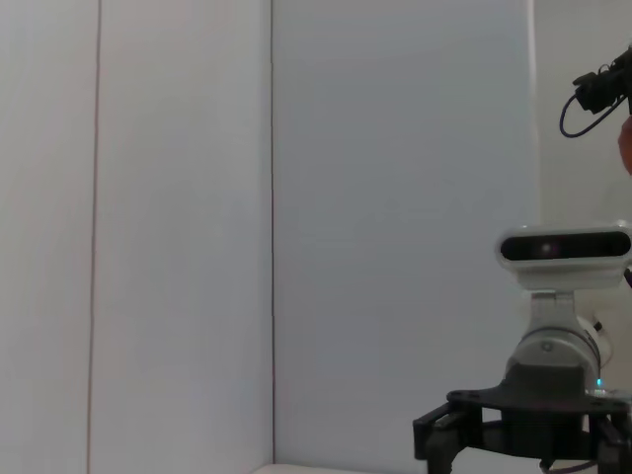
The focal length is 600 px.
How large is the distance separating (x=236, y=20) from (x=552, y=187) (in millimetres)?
1146

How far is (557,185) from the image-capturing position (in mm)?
1678

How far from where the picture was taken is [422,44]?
84.8cm

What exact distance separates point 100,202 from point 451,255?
45.5cm

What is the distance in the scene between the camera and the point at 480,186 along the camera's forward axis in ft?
2.61

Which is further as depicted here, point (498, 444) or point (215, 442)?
point (215, 442)

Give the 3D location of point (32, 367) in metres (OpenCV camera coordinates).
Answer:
(-0.224, 0.104, 0.491)

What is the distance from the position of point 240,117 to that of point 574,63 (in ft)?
4.11

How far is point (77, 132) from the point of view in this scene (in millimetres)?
551

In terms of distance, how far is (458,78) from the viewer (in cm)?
82.0

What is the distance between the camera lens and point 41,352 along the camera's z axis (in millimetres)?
502

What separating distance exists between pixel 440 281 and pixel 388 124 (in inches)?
9.27

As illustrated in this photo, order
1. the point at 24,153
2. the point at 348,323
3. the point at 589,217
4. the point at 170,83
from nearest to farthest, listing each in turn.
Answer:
the point at 24,153 → the point at 170,83 → the point at 348,323 → the point at 589,217

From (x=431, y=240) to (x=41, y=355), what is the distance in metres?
0.51

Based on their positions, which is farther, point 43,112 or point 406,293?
point 406,293

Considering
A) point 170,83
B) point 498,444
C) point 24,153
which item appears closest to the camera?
point 498,444

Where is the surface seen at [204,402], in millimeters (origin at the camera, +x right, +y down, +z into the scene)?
(-126, 196, 727)

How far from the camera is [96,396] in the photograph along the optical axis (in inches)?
21.97

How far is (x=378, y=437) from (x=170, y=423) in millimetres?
306

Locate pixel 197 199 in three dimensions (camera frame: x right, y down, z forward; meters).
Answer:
(-0.137, -0.049, 0.738)

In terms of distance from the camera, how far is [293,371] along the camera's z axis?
2.920 ft

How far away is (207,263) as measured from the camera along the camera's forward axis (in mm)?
750

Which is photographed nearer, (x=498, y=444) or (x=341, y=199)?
(x=498, y=444)
